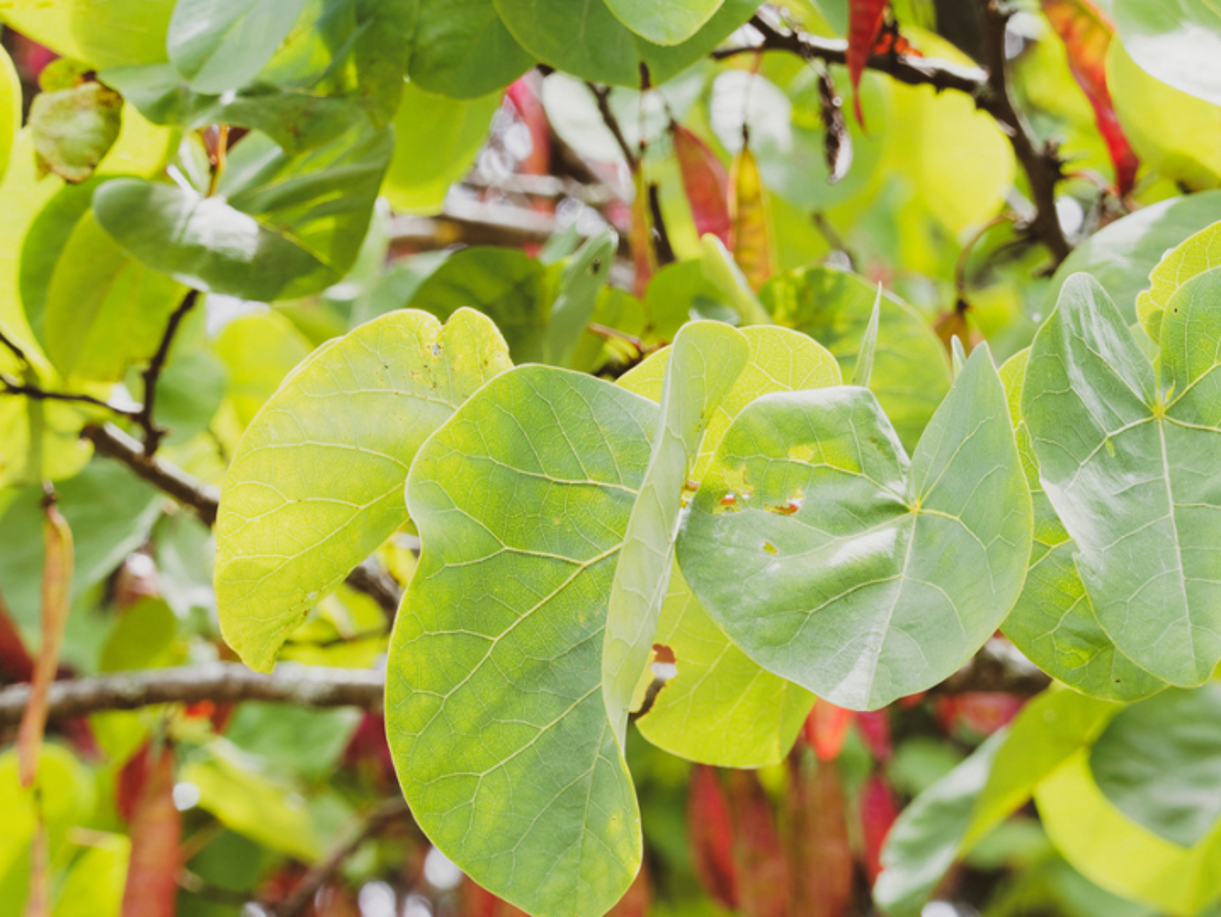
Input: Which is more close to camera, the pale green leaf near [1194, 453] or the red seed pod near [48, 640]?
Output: The pale green leaf.
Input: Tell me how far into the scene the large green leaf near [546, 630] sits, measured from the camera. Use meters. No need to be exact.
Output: The depth is 0.28 m.
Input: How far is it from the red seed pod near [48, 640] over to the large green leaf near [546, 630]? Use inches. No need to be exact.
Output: Straight line: 11 in.
